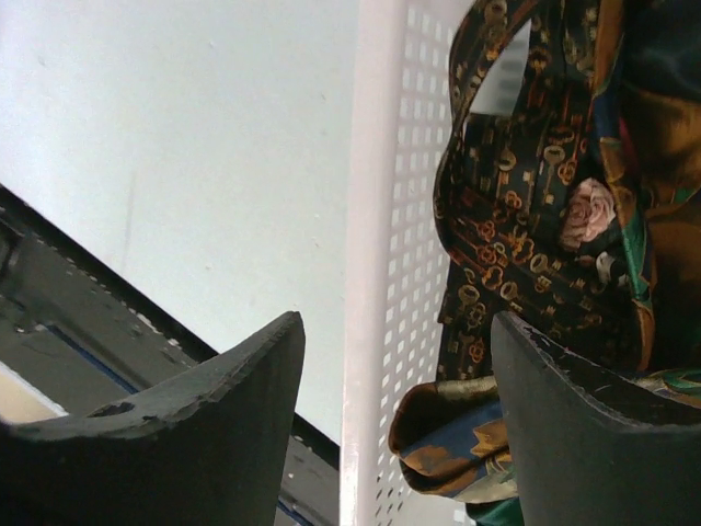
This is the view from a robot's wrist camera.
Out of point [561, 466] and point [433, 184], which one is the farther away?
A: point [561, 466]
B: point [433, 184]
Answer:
B
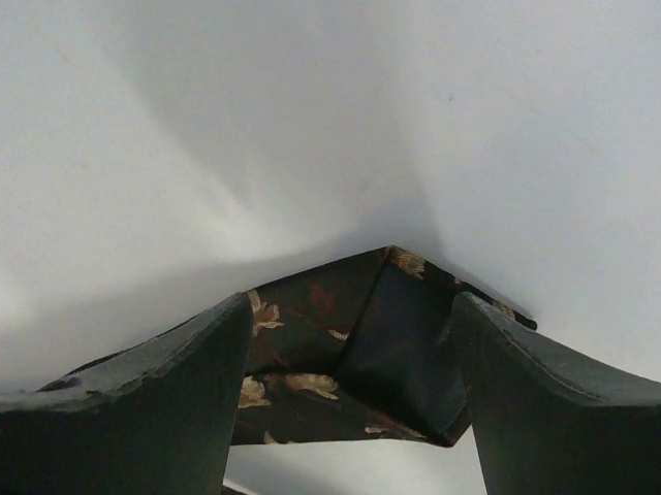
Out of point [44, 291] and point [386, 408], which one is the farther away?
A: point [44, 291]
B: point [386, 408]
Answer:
A
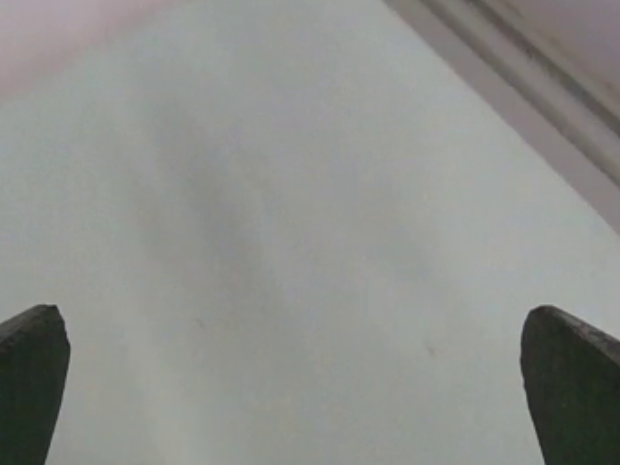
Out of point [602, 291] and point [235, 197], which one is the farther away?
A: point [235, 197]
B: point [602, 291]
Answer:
A
